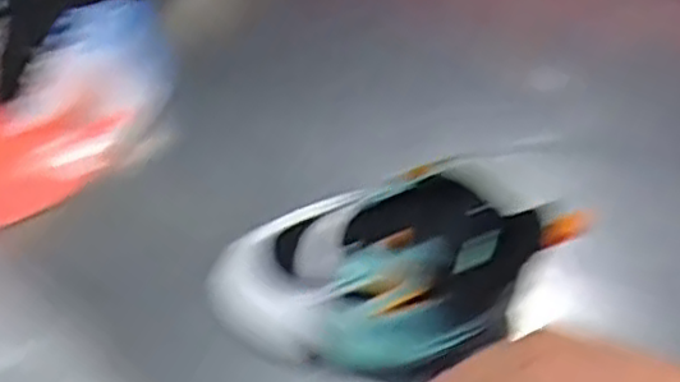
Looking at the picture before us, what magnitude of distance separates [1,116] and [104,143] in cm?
6.3

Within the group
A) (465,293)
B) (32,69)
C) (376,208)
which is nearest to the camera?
(465,293)

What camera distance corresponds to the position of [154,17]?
58.1cm

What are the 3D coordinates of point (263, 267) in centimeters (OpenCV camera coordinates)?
(-4.2, 4.4, 48.0)

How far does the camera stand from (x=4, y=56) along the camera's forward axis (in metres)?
0.572

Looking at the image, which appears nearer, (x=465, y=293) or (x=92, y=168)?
(x=465, y=293)

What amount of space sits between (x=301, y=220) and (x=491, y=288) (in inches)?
5.58

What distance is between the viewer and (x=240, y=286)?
0.479m

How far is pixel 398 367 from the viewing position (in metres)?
0.437

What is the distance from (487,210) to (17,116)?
31.2 cm

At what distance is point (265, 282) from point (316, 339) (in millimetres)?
45

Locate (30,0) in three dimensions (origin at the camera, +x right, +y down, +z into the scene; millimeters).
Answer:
(-201, -122, 586)

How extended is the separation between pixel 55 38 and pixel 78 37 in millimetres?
14

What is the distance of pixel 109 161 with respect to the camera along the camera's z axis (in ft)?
1.871

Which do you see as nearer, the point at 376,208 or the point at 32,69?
the point at 376,208

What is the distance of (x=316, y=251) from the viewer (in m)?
0.475

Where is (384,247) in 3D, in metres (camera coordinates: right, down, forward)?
(0.023, 0.029, 0.433)

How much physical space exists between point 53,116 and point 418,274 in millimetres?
280

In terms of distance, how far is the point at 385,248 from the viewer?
17.00 inches

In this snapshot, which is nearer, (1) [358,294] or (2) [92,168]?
(1) [358,294]

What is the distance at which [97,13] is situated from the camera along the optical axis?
55.9cm

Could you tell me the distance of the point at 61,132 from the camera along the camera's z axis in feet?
1.861

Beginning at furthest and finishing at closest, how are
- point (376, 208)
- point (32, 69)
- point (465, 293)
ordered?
point (32, 69) > point (376, 208) > point (465, 293)
